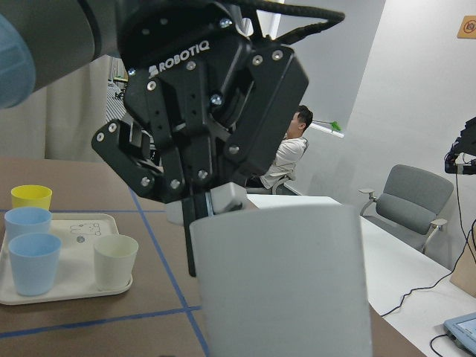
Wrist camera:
- Seen by the camera, which item is not farther right, the yellow cup at <27, 195> or the white cup at <114, 249>?
- The yellow cup
- If someone blew on the yellow cup at <27, 195> from the side facing the middle of the photo, which way would it drift in the image, right or left?
- Left
